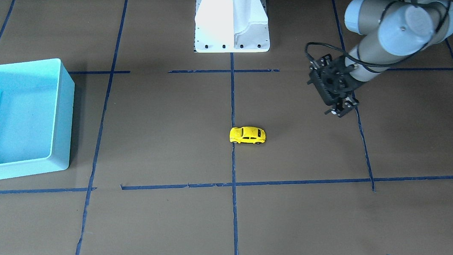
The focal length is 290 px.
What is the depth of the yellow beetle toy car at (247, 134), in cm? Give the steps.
Edge pixels: (229, 134), (265, 134)
True size ≈ 10.9 cm
Apparent size = 265 − 229 = 36 px
Distance from the camera = focal length × true size ÷ apparent size = 290 × 10.9 ÷ 36 = 87.8 cm
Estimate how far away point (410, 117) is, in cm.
95.3
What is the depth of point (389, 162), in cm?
88.1
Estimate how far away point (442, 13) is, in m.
0.530
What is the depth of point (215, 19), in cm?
103.3
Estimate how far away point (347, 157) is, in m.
0.883
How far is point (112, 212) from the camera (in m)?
0.784
